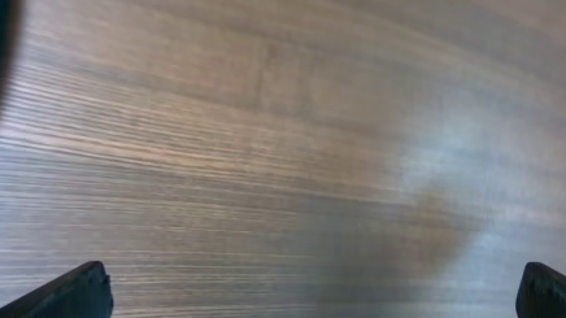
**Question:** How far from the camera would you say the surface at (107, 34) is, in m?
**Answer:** 0.263 m, roughly.

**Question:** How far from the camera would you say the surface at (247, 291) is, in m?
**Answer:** 0.296 m, roughly.

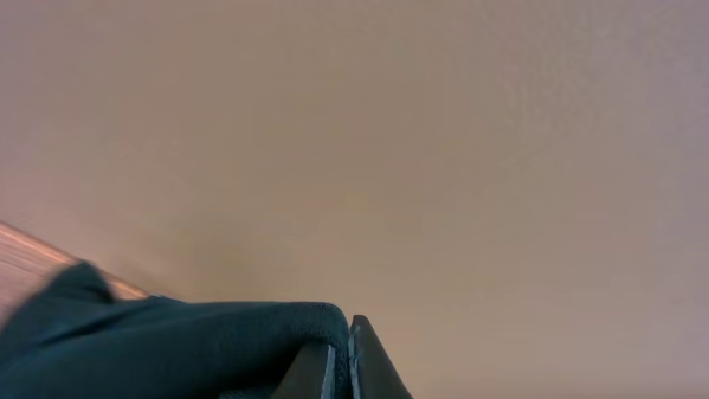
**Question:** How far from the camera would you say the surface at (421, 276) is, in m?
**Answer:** 0.419 m, roughly.

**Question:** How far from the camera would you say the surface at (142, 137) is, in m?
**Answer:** 0.313 m, roughly.

